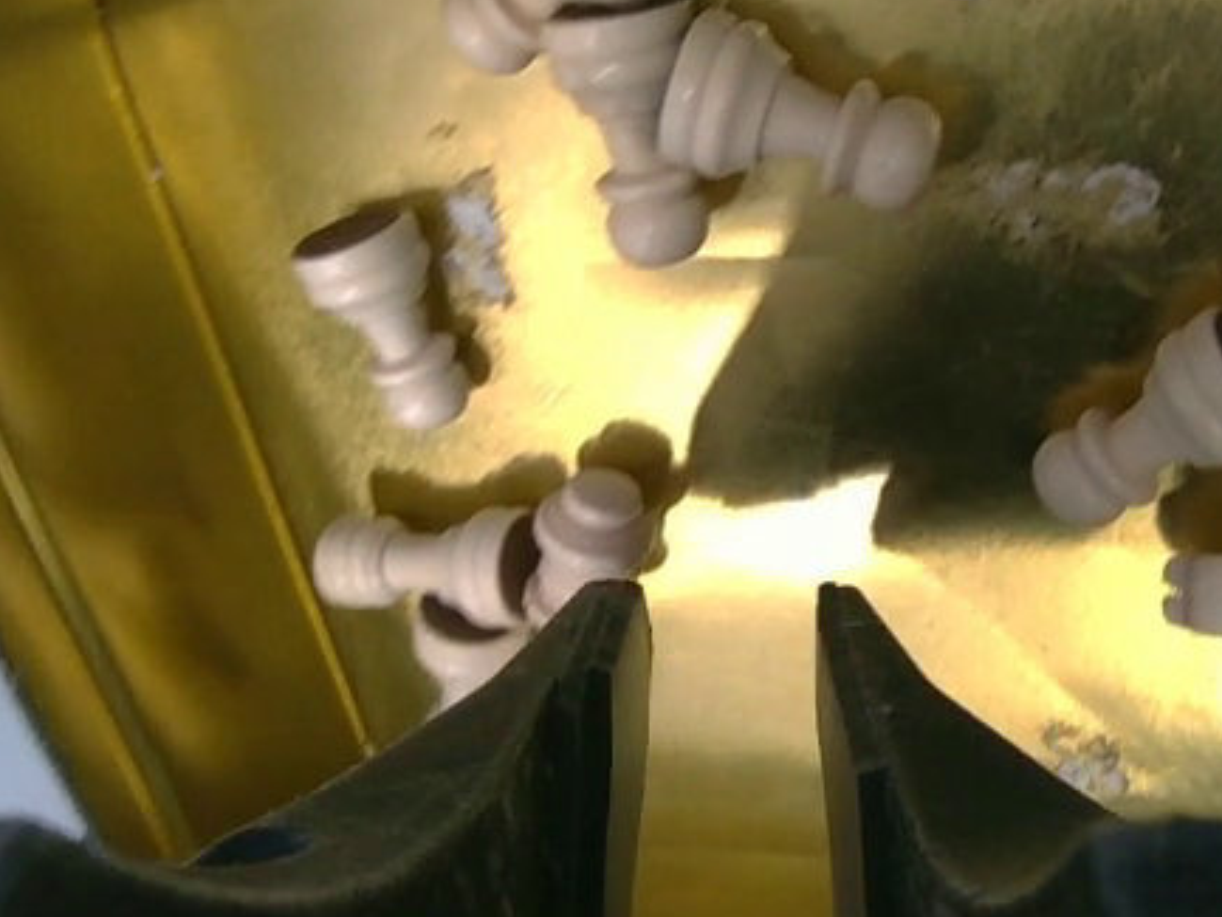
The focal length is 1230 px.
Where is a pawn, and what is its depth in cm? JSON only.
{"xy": [743, 114], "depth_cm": 12.3}
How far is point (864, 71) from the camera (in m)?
0.13
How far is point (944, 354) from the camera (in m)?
0.14
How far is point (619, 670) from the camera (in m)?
0.12
